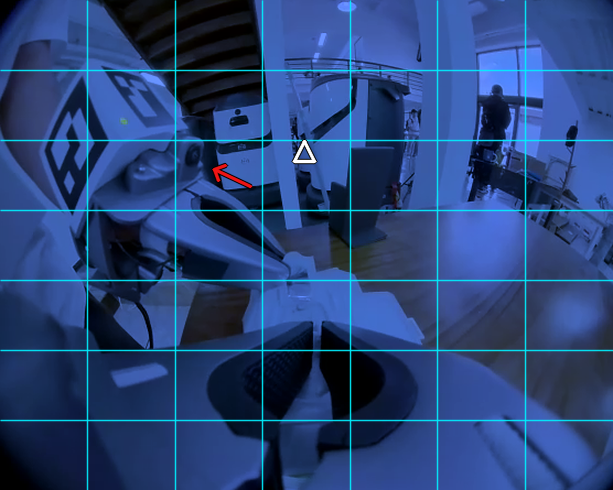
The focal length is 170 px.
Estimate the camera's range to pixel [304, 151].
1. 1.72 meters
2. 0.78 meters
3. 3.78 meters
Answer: 1. 1.72 meters
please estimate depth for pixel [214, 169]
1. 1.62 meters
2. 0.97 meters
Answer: 1. 1.62 meters
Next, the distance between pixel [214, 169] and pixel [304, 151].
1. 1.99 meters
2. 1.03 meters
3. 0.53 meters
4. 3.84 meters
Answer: 2. 1.03 meters
